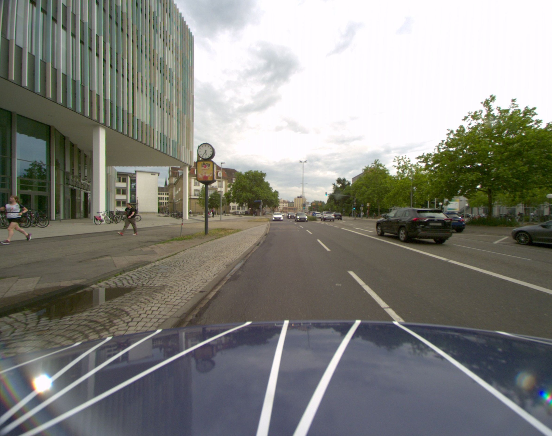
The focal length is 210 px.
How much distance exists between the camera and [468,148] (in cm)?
1834

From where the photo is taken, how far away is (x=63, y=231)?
13168mm

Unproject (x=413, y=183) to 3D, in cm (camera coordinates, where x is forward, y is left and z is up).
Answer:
(3364, -2274, 564)

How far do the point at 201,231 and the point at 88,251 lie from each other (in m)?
8.39

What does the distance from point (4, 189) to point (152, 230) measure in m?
14.1

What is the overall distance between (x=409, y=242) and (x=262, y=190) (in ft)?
210

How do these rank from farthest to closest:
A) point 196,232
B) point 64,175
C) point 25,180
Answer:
point 64,175 → point 25,180 → point 196,232

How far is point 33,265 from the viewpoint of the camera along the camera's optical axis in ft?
20.0

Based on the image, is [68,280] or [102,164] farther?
[102,164]

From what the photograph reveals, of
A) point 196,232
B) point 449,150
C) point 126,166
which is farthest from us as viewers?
point 126,166

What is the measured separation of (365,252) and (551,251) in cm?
923

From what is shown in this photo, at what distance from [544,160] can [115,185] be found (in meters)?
64.7

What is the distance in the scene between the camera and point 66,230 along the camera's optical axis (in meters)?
13.8

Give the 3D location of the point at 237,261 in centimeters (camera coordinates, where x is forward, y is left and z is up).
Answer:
(747, 133, -149)

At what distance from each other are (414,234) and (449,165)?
17282 millimetres

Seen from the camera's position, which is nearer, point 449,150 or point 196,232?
point 196,232

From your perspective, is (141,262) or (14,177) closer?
(141,262)

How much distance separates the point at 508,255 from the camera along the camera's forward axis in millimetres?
8124

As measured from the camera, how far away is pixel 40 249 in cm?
819

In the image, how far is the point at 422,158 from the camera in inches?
953

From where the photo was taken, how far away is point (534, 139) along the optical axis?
1615 cm

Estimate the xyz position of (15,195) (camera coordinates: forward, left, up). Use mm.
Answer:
(16097, 18457, 1609)

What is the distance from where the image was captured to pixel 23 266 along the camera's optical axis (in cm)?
596
